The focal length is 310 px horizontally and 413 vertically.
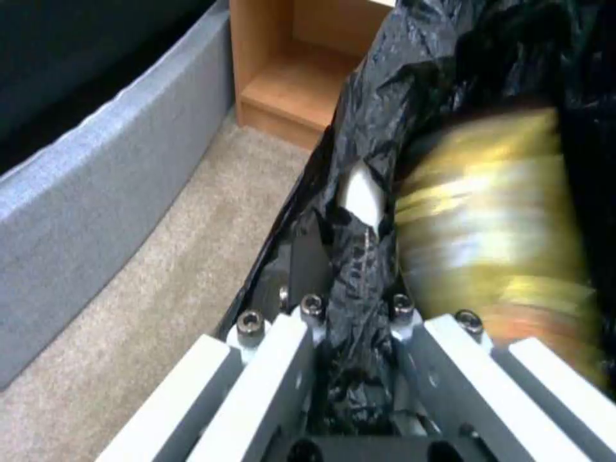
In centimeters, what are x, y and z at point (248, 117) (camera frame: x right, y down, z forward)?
(-14.3, -20.6, 76.8)

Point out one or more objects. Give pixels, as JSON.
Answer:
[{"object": "black bag", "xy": [359, 270]}]

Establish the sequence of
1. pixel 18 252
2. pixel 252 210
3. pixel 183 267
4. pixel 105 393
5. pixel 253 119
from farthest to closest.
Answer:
pixel 253 119, pixel 252 210, pixel 183 267, pixel 105 393, pixel 18 252

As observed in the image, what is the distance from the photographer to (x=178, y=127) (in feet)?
1.92

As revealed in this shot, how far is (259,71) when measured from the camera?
78.6cm

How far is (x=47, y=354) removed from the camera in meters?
0.44

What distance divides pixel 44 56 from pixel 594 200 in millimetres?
570

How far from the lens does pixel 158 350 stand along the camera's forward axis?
46.5cm

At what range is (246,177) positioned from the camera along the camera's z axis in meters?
0.68

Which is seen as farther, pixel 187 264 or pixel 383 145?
pixel 187 264

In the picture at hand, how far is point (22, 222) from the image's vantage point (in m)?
0.38

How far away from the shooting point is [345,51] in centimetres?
89.2

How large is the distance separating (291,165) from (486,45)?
0.57 m

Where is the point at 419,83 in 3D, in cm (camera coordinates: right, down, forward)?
(4.7, -4.5, 12.9)

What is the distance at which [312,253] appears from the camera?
0.11 metres

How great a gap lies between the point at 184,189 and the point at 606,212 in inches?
24.98

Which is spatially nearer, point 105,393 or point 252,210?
point 105,393

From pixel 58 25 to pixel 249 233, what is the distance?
0.36 metres
